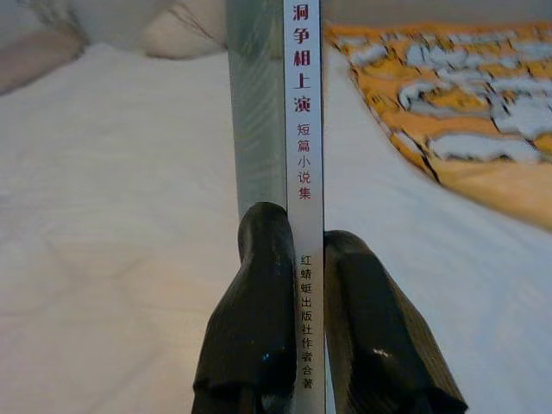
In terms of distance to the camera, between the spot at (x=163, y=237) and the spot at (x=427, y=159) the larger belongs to the spot at (x=427, y=159).
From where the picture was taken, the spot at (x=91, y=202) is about 414 mm away.
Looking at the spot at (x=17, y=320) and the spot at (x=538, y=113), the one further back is the spot at (x=538, y=113).
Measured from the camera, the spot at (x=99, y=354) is 257 mm away.
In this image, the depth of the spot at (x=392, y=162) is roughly 474 mm.
